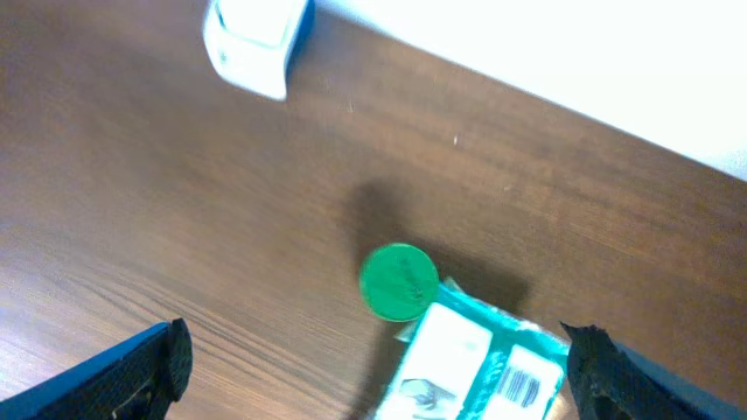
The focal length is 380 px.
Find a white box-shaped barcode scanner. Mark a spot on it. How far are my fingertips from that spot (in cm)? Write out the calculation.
Where the fingertips would meet: pixel (369, 347), depth ~ 9.5 cm
White box-shaped barcode scanner: pixel (250, 29), depth ~ 38.7 cm
Ahead = object depth - fingertip depth = 38.7 - 9.5 = 29.2 cm
Right of the fingertips ~ -12.3 cm
Down from the fingertips ~ -21.9 cm
Total distance = sqrt(ahead**2 + right**2 + down**2) = sqrt(29.2**2 + (-12.3)**2 + (-21.9)**2) = 38.5 cm
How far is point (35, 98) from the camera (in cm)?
42.6
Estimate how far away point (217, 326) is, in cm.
38.4
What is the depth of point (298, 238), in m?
0.410
